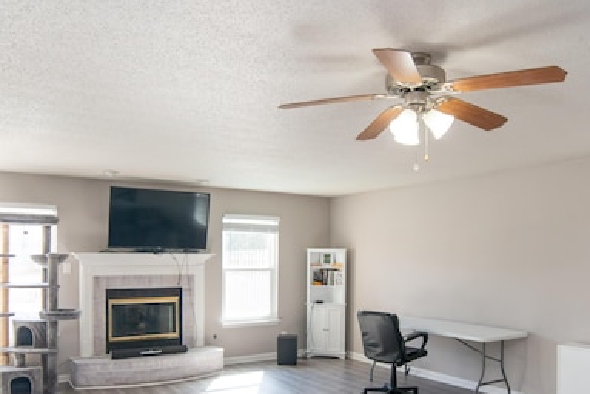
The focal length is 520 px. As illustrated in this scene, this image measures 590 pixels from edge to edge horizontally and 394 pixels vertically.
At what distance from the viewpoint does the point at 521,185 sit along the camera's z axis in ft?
18.0

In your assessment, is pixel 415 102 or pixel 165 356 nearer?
pixel 415 102

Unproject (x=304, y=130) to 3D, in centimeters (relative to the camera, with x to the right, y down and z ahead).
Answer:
(6, -48, 383)

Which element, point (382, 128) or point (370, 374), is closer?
point (382, 128)

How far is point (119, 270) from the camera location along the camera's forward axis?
6105 mm

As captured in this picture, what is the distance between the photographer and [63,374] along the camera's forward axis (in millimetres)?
5719

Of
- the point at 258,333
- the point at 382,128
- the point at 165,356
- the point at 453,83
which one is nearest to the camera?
the point at 453,83

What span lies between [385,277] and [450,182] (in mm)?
1595

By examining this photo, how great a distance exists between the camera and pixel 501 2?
2.04 meters

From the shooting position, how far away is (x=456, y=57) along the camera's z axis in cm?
257

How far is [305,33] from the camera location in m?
2.27

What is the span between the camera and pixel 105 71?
2.66m

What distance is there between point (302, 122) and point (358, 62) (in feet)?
3.49

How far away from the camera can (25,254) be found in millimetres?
5594

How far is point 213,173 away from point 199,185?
41.3 inches

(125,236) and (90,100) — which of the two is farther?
(125,236)

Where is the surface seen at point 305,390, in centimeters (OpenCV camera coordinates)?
(12, 215, 555)

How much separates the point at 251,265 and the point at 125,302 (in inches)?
74.6

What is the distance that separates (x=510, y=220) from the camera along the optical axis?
557 cm

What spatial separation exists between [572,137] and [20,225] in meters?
5.28

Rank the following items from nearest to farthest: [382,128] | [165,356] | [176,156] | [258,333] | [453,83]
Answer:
1. [453,83]
2. [382,128]
3. [176,156]
4. [165,356]
5. [258,333]

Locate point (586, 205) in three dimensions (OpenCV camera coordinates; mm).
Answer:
(2675, 96, 4917)

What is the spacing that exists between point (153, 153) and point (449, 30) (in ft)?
10.2
